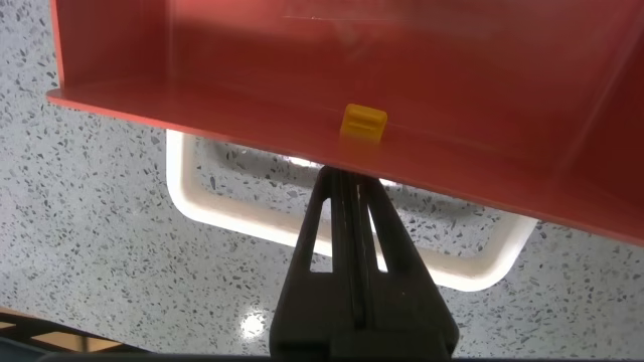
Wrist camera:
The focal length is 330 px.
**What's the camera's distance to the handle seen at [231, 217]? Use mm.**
144

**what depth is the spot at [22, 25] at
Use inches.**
6.5

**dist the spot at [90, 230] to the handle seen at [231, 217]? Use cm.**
12.9

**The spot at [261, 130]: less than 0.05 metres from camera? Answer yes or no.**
No.

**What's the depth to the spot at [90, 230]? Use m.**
0.210

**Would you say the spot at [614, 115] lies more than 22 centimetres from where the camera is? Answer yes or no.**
No.

